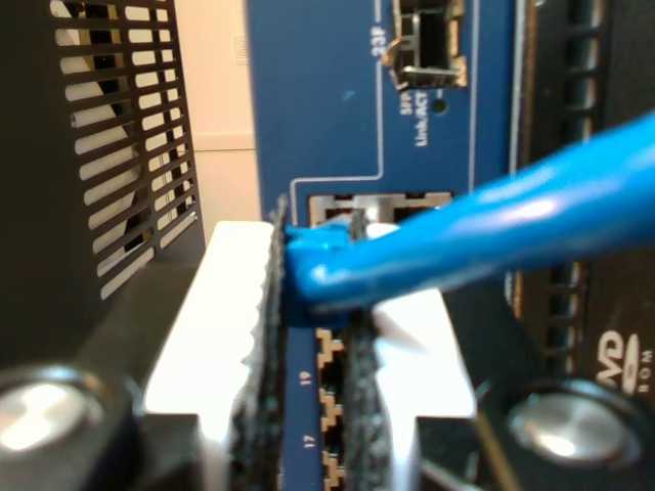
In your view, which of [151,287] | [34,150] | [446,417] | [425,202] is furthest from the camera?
[34,150]

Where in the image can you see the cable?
(490, 230)

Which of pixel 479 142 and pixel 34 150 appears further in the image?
pixel 34 150

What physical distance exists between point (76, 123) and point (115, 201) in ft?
0.190

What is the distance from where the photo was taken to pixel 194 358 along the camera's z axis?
7.2 cm

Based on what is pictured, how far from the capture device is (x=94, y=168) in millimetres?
357

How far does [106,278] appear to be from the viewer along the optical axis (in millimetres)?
369

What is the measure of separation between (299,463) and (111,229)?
0.281 metres

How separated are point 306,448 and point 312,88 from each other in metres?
0.073

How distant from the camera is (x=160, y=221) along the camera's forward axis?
1.474 feet

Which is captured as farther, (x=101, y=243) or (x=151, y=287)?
(x=101, y=243)

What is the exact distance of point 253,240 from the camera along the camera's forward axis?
101mm

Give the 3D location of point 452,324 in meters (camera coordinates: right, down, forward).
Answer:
(0.015, 0.011, 0.081)

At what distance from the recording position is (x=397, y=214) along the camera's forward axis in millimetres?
112

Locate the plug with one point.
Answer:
(311, 246)

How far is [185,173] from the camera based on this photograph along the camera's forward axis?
50.4 cm

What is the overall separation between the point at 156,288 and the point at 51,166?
0.260 m

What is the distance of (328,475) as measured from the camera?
0.433ft

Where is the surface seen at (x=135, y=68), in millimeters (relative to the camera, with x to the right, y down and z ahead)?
(-131, -116, 414)
